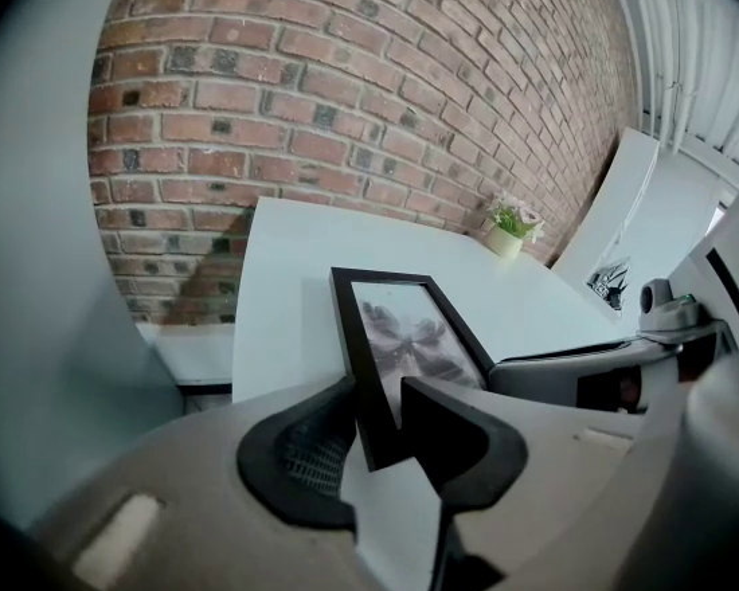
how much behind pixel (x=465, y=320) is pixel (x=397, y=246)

108 mm.

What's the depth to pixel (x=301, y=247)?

240 mm.

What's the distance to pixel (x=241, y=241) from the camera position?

392 mm.

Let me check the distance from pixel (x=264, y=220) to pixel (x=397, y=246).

216 mm.

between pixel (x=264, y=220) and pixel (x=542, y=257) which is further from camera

Pixel (x=542, y=257).

